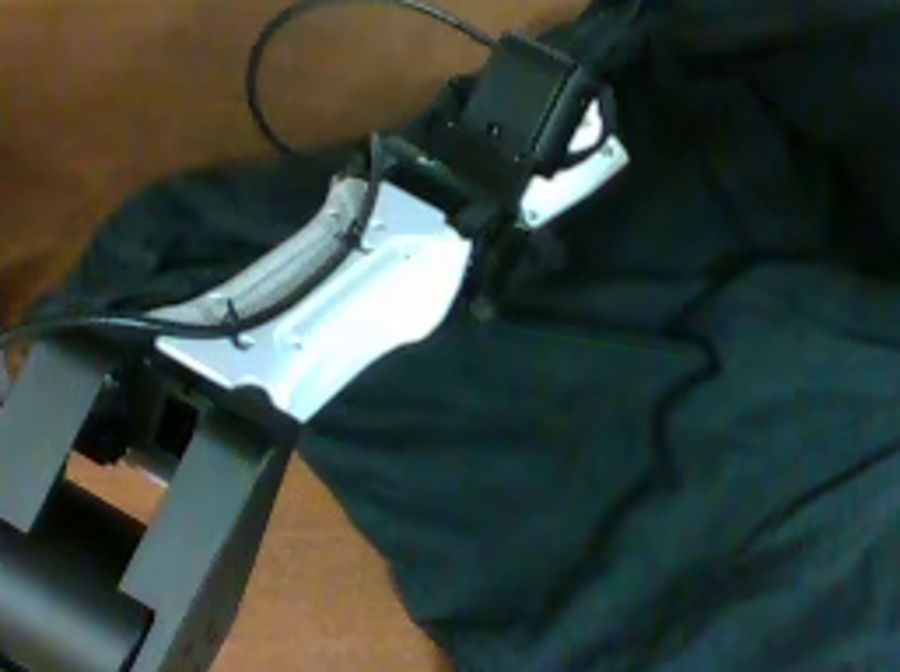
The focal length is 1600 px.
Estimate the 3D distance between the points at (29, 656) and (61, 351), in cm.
10.3
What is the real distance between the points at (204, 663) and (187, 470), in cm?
8.5
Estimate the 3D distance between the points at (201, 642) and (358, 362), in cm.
13.8
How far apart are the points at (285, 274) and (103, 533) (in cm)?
11.9
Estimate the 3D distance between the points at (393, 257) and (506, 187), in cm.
9.2
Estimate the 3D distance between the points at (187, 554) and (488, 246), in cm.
24.3
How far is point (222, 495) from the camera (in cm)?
51.1
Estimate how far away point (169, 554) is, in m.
0.515
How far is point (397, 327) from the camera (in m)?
0.658
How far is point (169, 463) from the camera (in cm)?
55.7
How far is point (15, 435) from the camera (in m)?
0.528
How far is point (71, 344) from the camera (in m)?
0.525
